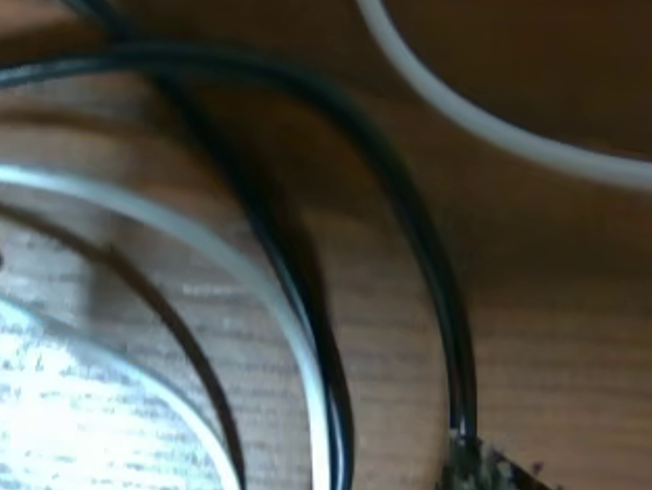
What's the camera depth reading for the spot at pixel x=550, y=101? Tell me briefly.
Depth: 120 mm.

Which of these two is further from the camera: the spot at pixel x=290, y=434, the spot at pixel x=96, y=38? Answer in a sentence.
The spot at pixel x=290, y=434, it's more distant.

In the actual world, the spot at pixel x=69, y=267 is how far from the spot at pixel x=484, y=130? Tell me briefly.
Somewhere around 74 mm.

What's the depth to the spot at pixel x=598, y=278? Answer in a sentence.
The depth is 128 mm.

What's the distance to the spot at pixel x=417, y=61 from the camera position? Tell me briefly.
About 115 mm.

